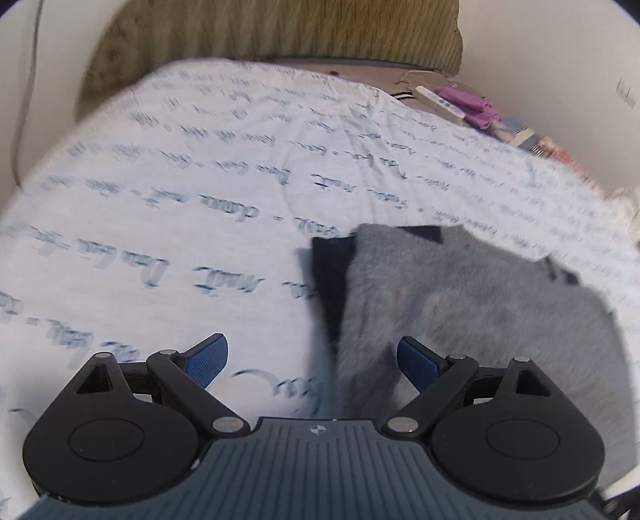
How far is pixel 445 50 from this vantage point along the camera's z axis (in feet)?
4.216

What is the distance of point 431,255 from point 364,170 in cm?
13.5

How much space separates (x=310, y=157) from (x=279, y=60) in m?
0.660

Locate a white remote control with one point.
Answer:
(439, 104)

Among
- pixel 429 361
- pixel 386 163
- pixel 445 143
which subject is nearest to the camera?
pixel 429 361

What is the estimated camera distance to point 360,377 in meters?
0.144

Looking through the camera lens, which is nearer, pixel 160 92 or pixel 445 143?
pixel 160 92

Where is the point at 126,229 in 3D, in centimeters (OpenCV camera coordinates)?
(-14.2, -2.9, 19.0)

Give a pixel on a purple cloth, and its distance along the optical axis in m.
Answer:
[472,104], 0.764 m

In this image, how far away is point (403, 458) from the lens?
0.048m

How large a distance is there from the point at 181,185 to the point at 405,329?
0.212 metres

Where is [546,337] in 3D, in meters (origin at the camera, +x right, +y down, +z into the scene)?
(0.196, 0.059, 0.191)

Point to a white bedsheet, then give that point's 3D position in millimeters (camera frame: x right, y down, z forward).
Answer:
[200, 193], at (-97, -63, 233)

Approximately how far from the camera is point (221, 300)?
18.0 centimetres

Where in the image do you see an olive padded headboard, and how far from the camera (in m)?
(280, 31), 0.647 m

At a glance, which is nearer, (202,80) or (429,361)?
(429,361)

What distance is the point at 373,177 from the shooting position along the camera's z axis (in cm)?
31.3

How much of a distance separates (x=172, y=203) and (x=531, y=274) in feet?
1.243

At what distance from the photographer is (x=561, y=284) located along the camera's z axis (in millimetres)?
285

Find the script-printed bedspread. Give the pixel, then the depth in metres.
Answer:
(180, 200), 0.222 metres

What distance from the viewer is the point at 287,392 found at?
15.6 cm

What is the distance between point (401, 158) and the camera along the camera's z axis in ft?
1.177
